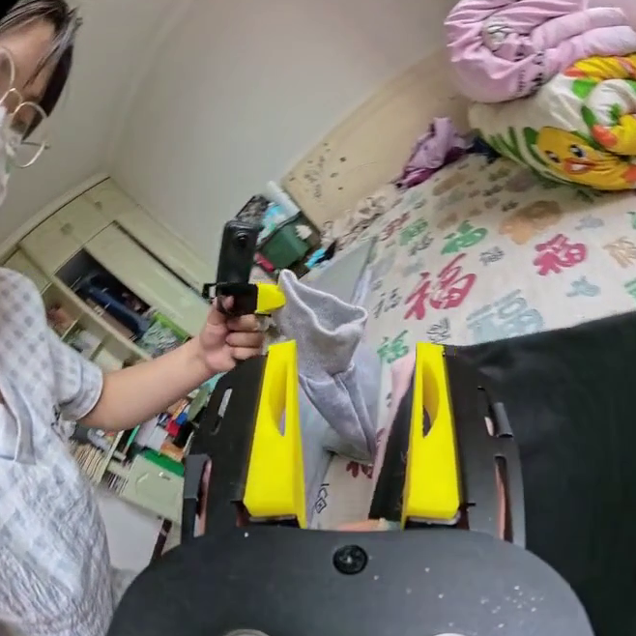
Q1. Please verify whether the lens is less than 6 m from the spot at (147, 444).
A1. yes

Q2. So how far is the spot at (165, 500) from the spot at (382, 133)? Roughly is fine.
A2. 4.6 m

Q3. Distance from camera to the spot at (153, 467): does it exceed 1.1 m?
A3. yes

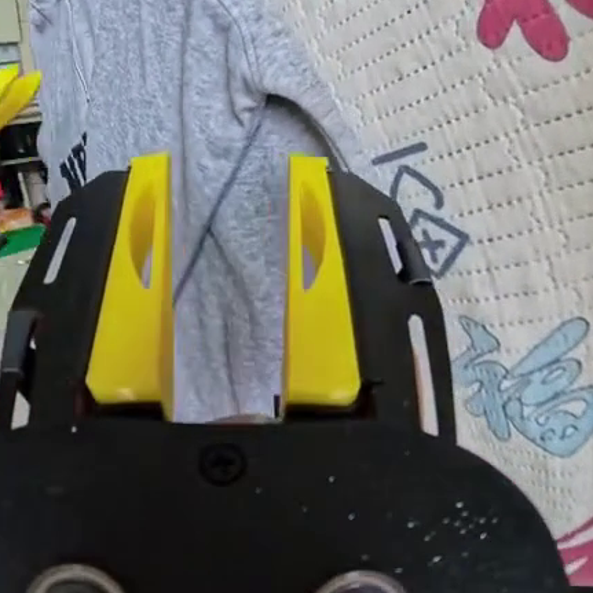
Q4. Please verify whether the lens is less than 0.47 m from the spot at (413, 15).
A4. yes

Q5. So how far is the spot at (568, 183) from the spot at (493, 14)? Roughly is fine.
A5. 0.1 m

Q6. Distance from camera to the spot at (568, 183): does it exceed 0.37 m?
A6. no

